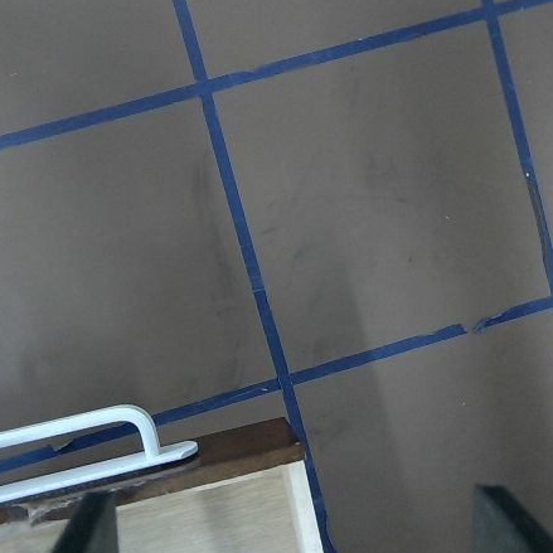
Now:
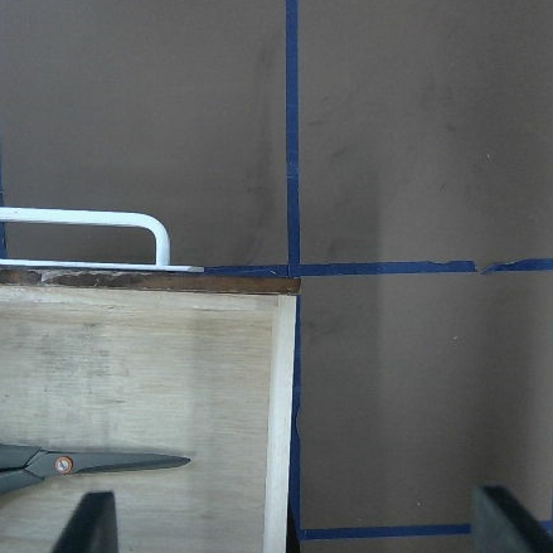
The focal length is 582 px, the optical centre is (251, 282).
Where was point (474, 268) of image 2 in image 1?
[463, 331]
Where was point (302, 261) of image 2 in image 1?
[291, 370]
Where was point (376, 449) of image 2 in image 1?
[415, 537]
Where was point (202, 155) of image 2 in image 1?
[161, 292]
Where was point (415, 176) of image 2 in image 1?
[380, 257]
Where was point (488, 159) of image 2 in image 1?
[447, 220]
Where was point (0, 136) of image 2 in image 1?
out of view
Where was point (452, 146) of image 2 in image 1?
[409, 217]
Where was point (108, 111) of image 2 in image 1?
[55, 274]
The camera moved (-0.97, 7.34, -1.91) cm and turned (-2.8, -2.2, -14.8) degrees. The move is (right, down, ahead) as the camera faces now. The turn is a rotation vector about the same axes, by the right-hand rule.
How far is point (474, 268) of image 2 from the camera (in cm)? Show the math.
Same point in image 1: (463, 331)
Lens distortion: small
Corrected for the turn = (463, 331) rotated by (2.8, 2.2, 14.8) degrees = (471, 359)
Shift in y = 359 - 268 = 91 px
Pixels from centre = 359 - 282 = 77 px
Depth = (focal length * move down - pixels from centre * move ahead) / shift = (582 * 7.34 - 77 * (-1.91)) / 91 = (4271.88 - (-147.07)) / 91 = 4418.95 / 91 = 48.6 cm
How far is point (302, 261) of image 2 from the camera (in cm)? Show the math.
Same point in image 1: (291, 370)
Lens distortion: small
Corrected for the turn = (291, 370) rotated by (2.8, 2.2, 14.8) degrees = (293, 352)
Shift in y = 352 - 261 = 91 px
Pixels from centre = 352 - 282 = 70 px
Depth = (focal length * move down - pixels from centre * move ahead) / shift = (582 * 7.34 - 70 * (-1.91)) / 91 = (4271.88 - (-133.7)) / 91 = 4405.58 / 91 = 48.4 cm
